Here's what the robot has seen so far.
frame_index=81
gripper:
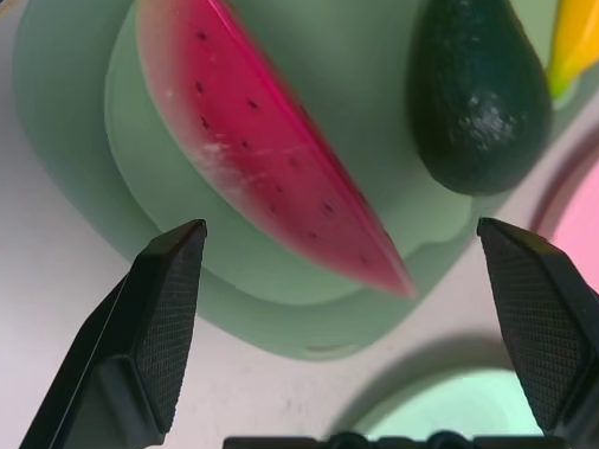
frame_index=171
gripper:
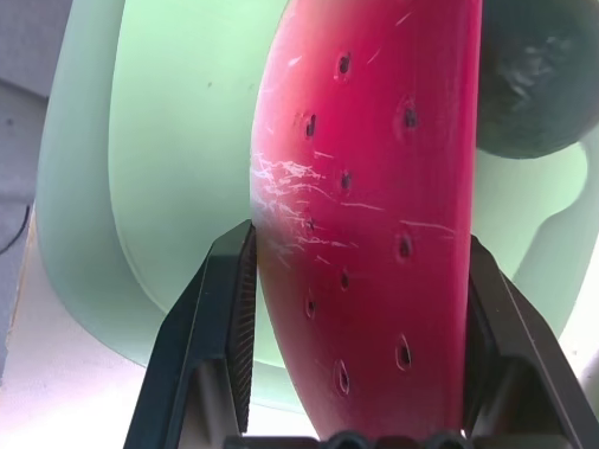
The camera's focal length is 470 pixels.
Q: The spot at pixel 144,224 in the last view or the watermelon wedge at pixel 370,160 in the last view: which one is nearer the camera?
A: The watermelon wedge at pixel 370,160 in the last view.
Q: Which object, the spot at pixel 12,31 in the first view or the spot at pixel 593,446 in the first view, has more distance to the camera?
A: The spot at pixel 12,31 in the first view.
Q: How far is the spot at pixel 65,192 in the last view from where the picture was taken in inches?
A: 6.7 in.
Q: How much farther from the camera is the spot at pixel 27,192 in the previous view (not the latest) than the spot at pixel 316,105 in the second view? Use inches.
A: 2.2 in.
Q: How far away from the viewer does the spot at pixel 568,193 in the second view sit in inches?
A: 7.1 in.
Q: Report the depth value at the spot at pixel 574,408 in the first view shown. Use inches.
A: 3.2 in.
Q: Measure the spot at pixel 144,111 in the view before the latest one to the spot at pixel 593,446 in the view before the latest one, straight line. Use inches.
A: 6.4 in.
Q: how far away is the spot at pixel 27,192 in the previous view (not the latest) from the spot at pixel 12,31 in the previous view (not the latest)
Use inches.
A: 2.1 in.
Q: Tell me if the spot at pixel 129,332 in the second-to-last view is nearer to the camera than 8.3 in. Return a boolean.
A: True
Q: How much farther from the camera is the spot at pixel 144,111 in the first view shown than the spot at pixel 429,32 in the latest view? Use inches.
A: 3.7 in.
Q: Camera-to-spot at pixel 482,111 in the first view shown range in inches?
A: 7.1 in.
